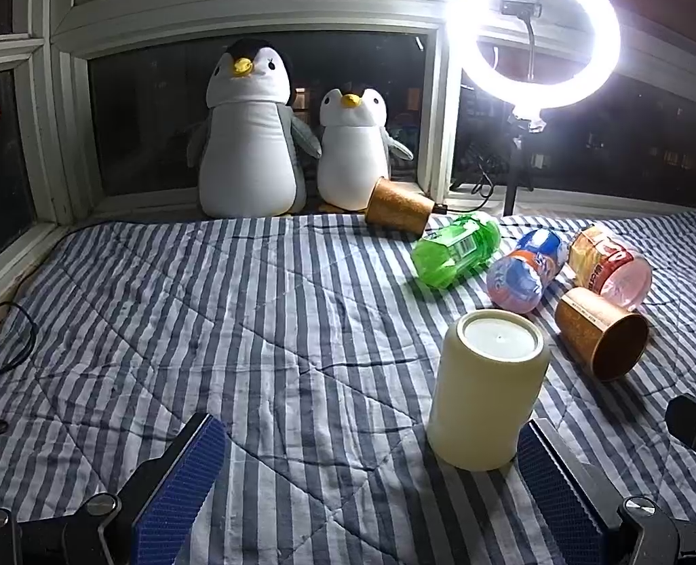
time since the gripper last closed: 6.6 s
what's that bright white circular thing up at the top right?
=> it's a ring light that's switched on.
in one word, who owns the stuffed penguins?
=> unknown
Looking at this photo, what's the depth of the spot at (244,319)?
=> From where the picture was taken, the spot at (244,319) is about 0.43 m away.
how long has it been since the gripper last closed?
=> 6.6 seconds
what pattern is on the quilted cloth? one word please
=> striped
